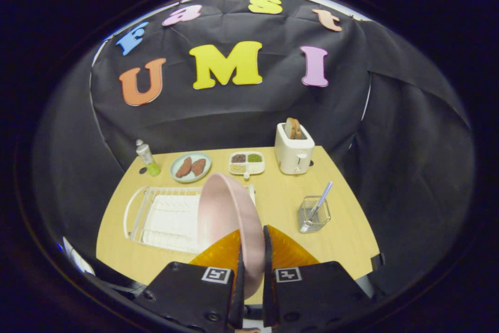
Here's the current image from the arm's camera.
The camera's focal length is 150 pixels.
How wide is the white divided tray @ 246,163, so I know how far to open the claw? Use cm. I'd say 16.7 cm.
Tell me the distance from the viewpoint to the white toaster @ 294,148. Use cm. It's about 54.2 cm away.
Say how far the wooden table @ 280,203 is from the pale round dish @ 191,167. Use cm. 45.0 cm or so.
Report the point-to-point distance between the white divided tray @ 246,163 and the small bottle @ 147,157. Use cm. About 47.0 cm, straight-line.
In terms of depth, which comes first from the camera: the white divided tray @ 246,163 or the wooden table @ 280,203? Pretty sure it's the wooden table.
